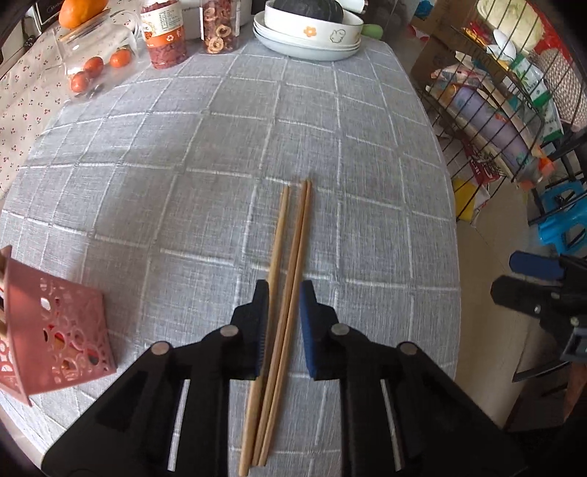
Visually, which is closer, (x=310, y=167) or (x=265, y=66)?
(x=310, y=167)

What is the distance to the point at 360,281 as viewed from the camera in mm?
160

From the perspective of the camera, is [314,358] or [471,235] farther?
[471,235]

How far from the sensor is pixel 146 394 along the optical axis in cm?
4.3

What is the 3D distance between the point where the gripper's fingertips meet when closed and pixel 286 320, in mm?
27

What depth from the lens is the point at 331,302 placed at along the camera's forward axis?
0.15 meters

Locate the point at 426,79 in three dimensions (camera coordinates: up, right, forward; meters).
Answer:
(0.709, 0.666, 0.712)

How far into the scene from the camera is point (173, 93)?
20.5 cm

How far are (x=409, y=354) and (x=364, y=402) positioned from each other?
2.7cm

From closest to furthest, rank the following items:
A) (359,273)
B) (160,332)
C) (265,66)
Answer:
(160,332)
(359,273)
(265,66)

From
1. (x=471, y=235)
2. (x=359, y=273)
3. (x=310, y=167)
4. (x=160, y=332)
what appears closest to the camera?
(x=160, y=332)

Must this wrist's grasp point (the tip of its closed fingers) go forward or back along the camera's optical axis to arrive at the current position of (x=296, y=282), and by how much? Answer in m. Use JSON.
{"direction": "forward", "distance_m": 0.020}

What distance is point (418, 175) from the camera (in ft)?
0.68

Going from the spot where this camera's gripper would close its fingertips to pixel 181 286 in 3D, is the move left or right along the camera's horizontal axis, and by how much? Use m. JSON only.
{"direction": "left", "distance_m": 0.071}

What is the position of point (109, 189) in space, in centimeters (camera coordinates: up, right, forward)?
(3.7, -15.8, 15.7)

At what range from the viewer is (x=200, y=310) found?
0.14 m

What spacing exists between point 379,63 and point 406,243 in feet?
1.08

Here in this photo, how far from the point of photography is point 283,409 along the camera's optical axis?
0.397 ft

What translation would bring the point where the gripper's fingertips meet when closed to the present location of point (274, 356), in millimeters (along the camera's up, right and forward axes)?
(-48, -6, 2)

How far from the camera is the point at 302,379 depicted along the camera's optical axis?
13.1 cm

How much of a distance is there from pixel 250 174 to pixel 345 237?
0.301 ft

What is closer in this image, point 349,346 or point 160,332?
point 349,346

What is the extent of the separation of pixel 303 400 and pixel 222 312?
0.280 feet

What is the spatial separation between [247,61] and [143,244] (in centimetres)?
26.3

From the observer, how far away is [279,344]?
0.14 meters

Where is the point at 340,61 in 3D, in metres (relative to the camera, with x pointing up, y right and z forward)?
(0.263, 0.088, 0.269)

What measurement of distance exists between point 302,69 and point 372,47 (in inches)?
9.19
